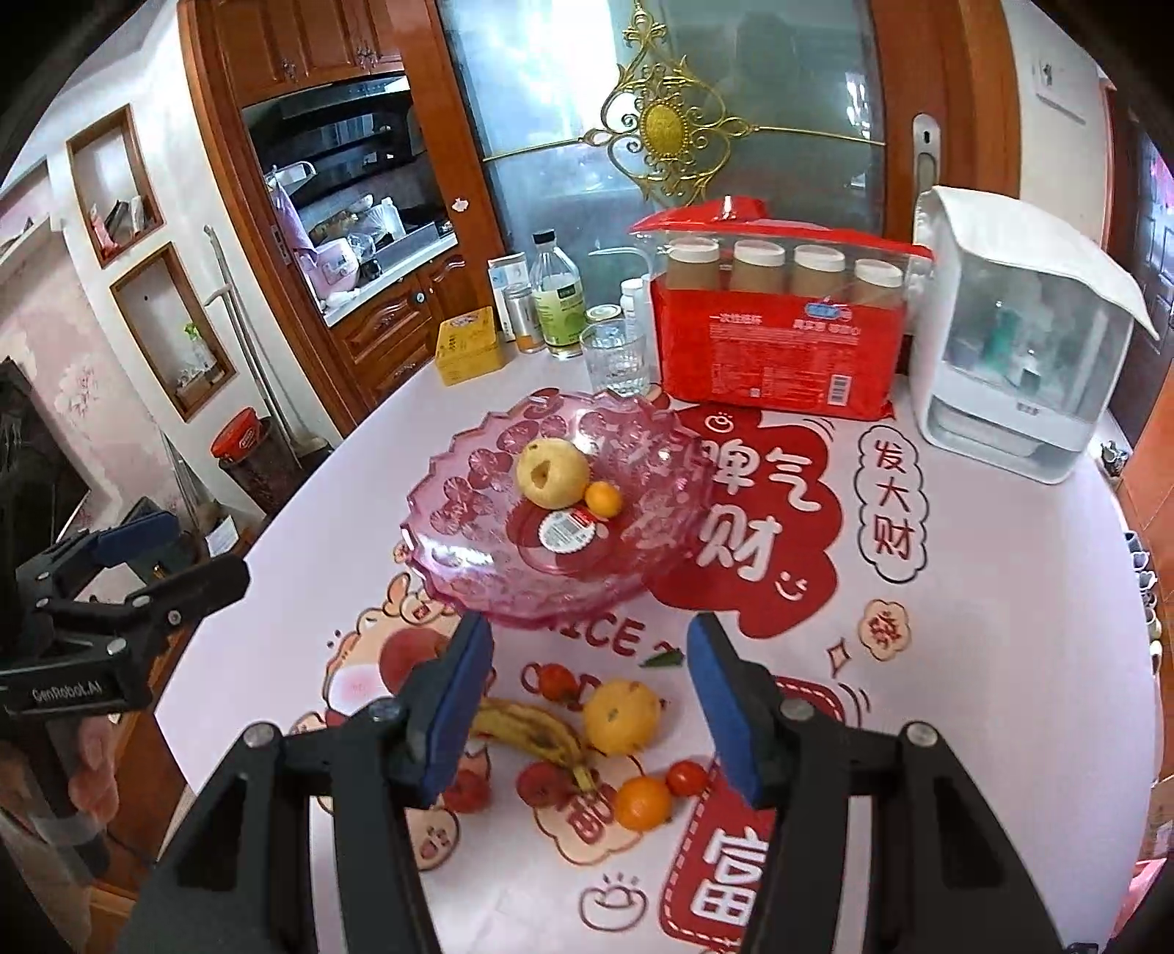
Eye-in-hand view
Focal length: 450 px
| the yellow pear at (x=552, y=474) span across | 0.073 m |
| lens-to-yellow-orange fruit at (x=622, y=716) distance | 0.261 m |
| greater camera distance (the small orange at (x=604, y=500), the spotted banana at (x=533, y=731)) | the small orange |
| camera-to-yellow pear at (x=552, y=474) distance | 0.413 m |
